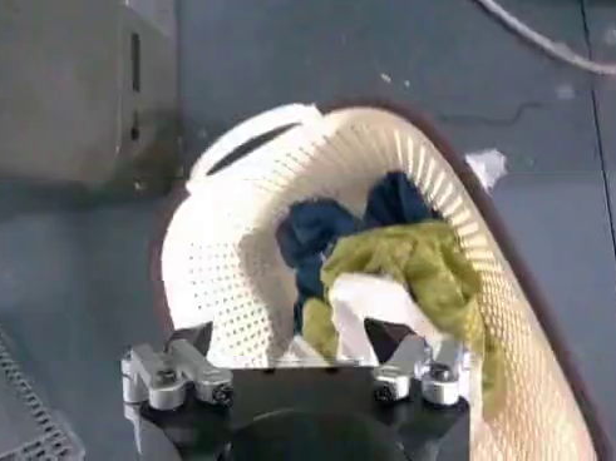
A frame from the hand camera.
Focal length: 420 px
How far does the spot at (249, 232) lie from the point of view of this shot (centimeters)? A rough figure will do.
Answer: roughly 42cm
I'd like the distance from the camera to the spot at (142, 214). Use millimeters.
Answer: roughly 501mm
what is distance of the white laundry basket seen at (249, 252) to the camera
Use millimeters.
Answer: roughly 432mm
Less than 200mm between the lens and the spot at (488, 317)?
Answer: no
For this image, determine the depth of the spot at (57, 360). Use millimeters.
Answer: roughly 534mm
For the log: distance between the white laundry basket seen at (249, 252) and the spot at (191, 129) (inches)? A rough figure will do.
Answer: roughly 7in
